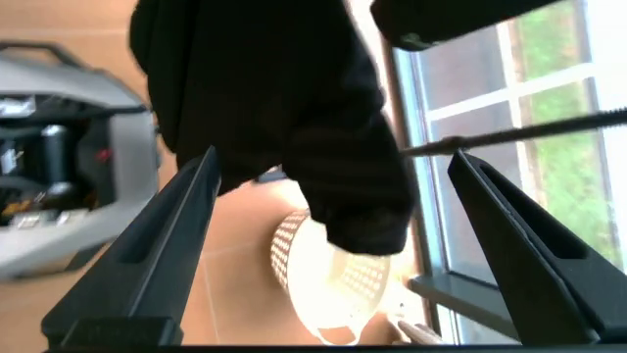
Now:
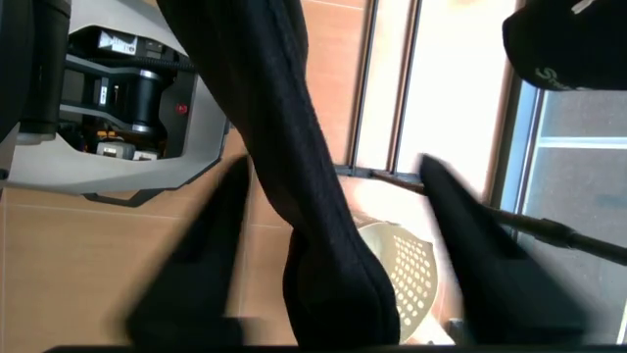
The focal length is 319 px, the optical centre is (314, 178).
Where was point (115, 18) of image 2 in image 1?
[5, 80]
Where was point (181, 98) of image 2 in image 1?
[99, 147]
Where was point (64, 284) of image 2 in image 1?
out of view
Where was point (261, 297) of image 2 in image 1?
[235, 323]
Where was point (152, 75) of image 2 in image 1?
[59, 129]
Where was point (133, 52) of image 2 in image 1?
[33, 110]
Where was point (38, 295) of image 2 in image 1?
out of view
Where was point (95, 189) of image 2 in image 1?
[24, 263]
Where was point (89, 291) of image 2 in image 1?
out of view
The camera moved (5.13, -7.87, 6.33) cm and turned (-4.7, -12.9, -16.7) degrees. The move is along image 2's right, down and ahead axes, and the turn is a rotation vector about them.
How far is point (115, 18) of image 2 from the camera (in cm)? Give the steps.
Same point in image 1: (5, 80)
Lens distortion: too large to triangulate
Depth by eye ~ 86.4 cm
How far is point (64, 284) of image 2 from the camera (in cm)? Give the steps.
Same point in image 1: out of view, so can't triangulate
Depth by eye ~ 112.4 cm
